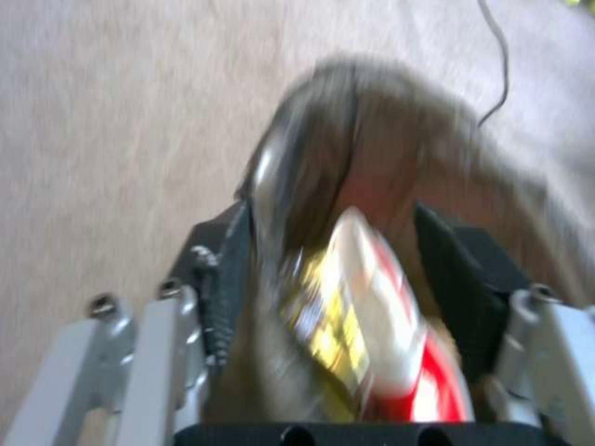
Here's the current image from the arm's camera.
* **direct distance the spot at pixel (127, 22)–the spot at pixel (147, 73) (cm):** 9
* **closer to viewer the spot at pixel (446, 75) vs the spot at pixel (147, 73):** spot at pixel (147, 73)
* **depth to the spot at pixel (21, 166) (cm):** 38
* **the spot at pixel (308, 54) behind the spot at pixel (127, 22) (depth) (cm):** 14
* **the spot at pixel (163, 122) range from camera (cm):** 47
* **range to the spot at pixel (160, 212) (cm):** 41
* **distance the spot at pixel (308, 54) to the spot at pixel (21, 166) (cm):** 52
